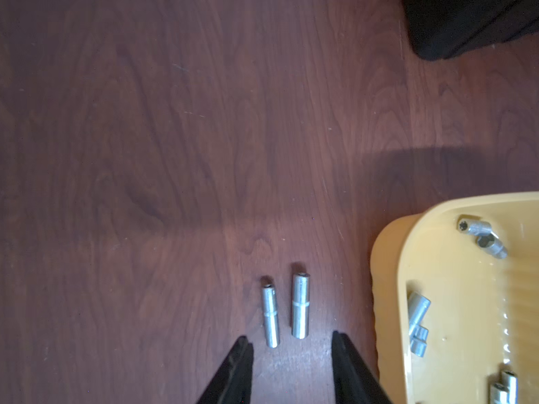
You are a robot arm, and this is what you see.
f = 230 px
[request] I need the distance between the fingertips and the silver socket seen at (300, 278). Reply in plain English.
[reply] Close to 9.7cm.
